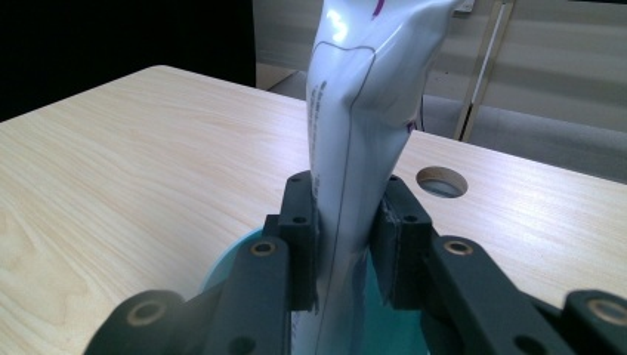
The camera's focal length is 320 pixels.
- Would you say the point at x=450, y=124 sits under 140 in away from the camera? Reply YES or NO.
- YES.
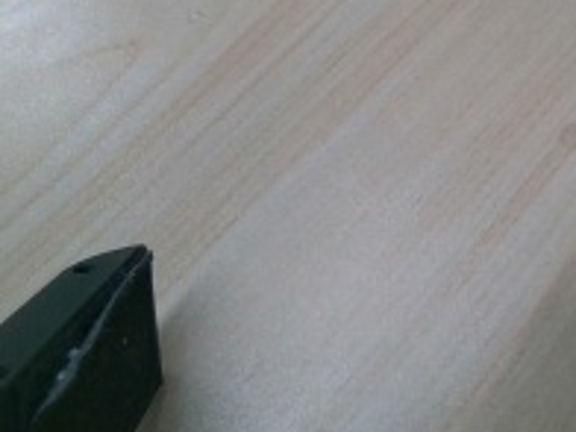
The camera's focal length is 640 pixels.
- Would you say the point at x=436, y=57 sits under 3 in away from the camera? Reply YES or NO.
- NO.
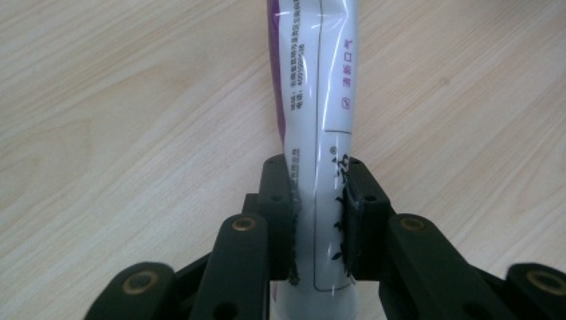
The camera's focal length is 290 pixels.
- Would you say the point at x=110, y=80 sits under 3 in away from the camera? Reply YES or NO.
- NO.
